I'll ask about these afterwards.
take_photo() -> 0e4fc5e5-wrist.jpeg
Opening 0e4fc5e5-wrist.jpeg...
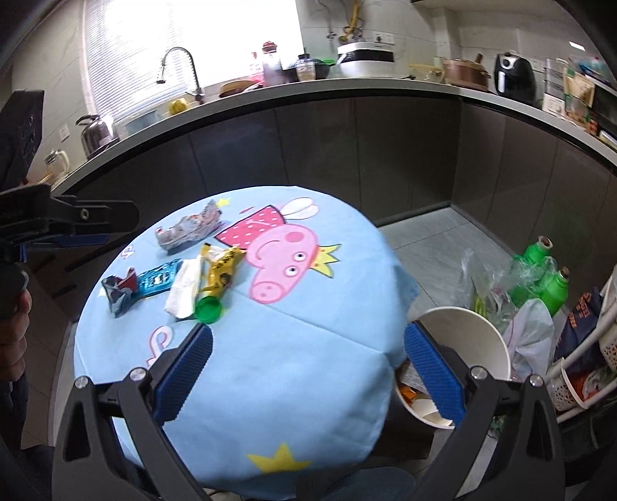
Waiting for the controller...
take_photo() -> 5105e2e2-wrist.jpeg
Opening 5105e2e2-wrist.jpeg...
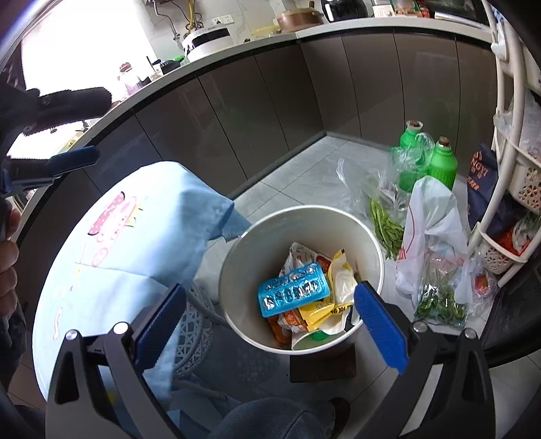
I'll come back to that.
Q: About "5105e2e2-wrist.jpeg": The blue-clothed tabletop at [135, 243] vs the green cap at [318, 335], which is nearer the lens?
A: blue-clothed tabletop
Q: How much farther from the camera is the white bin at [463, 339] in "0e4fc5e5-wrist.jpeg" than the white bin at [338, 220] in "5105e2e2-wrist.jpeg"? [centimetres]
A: 7.1
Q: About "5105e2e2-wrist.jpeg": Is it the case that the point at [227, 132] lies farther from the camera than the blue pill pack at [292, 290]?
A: Yes
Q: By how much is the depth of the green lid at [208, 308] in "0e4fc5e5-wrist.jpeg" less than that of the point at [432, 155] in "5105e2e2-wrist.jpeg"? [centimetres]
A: 22.2
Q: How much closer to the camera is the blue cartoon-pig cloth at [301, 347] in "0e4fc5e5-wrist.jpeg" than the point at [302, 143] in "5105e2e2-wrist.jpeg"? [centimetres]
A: 109.7
